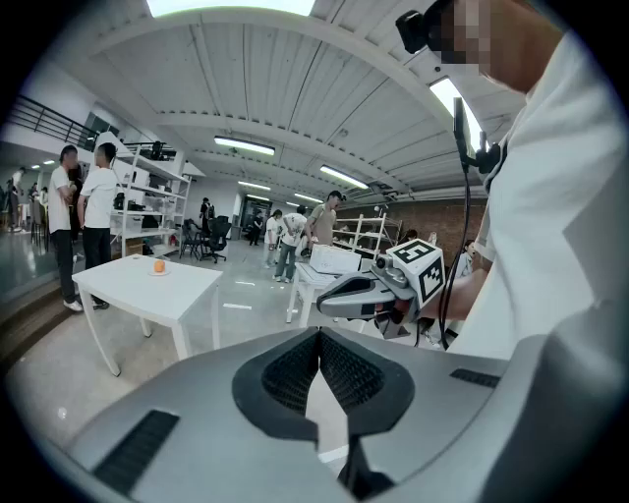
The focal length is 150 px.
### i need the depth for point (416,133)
Approximately 1.70 metres

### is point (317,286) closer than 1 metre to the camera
No

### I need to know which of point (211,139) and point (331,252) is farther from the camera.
Point (211,139)

